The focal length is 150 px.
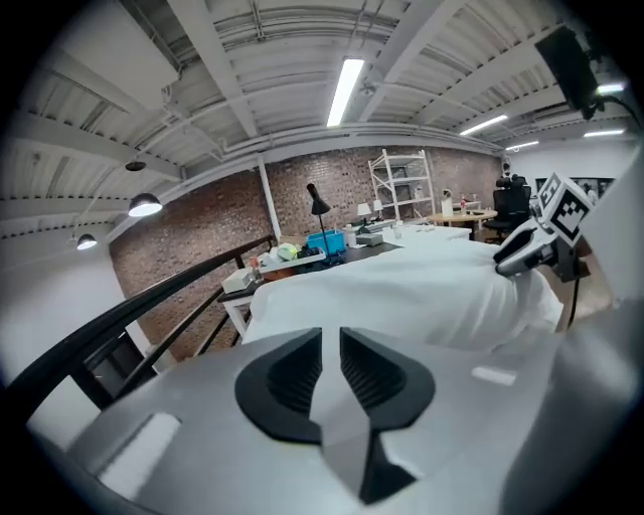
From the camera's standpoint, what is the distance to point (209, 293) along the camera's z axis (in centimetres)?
292.4

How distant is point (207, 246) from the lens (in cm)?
275.2

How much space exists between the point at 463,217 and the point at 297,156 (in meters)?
2.945

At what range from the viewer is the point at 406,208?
3.188 m

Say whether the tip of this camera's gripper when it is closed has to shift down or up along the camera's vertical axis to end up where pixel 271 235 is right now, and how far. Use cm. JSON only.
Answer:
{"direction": "up", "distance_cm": 41.0}

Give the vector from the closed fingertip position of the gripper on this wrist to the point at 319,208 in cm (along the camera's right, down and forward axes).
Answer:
(-5.0, -34.2, 82.9)

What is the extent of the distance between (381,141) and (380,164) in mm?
725

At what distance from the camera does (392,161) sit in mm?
2503

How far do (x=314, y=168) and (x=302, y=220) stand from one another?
1079 mm

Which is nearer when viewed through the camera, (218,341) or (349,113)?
(349,113)

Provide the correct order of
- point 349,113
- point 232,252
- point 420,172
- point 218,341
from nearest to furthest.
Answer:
1. point 232,252
2. point 349,113
3. point 218,341
4. point 420,172

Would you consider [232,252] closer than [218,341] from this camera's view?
Yes

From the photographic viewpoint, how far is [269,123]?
212.7 centimetres

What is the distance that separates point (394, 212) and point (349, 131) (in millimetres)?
1906

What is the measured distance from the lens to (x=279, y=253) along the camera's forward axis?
2.791 feet

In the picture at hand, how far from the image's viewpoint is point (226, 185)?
2589mm

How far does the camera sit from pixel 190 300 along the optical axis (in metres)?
2.879

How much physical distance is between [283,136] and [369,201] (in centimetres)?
209.1

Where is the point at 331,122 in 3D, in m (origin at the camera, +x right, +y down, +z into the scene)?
(0.076, -1.861, 1.746)

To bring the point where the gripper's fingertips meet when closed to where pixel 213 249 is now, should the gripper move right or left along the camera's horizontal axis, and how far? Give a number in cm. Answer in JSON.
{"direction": "left", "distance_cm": 237.1}

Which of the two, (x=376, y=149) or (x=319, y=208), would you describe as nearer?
(x=319, y=208)

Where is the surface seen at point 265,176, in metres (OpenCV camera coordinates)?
(-1.134, -1.450, 2.548)

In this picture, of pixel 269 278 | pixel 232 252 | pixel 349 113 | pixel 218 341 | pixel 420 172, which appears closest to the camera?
pixel 269 278

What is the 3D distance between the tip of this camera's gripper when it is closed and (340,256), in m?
0.861

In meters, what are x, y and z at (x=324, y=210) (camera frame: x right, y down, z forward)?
(-0.010, -0.284, 0.969)

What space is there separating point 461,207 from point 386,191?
175.4 centimetres

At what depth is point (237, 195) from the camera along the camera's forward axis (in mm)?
2667
